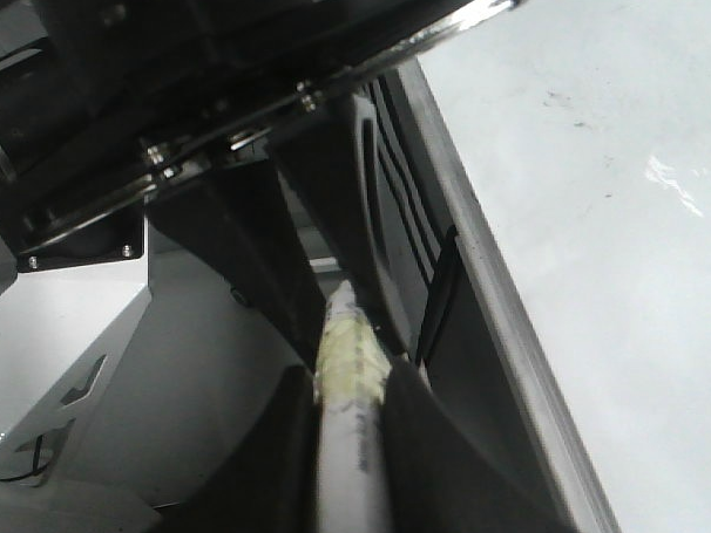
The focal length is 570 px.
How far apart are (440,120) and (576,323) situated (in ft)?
0.621

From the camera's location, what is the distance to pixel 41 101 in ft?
1.111

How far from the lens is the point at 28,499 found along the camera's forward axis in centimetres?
50.0

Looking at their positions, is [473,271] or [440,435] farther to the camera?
[473,271]

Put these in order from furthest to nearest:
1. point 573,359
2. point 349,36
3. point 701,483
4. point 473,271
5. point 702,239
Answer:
point 473,271 > point 573,359 > point 702,239 > point 701,483 > point 349,36

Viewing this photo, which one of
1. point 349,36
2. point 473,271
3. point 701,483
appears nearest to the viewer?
point 349,36

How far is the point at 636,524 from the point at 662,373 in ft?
0.213

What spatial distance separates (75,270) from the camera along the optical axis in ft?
1.468

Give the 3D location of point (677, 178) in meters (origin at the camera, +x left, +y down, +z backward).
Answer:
(-0.153, -0.042, -0.276)

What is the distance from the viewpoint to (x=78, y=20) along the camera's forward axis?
0.402 feet

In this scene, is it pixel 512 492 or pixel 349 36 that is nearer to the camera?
pixel 512 492

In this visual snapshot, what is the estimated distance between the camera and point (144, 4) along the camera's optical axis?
0.116 m

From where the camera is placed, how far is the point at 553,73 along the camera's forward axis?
35.0 centimetres

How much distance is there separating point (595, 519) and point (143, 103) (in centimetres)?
24.9

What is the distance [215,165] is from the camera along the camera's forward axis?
0.478 feet

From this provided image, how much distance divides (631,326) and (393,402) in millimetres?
216

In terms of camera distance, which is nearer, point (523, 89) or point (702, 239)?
point (702, 239)

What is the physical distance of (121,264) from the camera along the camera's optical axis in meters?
0.450

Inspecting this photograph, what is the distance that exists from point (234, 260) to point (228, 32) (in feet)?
0.176

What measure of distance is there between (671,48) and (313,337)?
0.850 feet

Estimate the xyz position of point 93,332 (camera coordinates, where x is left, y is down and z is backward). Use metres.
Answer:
(0.200, 0.050, -0.441)

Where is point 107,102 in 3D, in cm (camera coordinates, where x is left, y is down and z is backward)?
(5.6, -3.7, -12.9)

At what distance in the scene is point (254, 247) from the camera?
0.144m
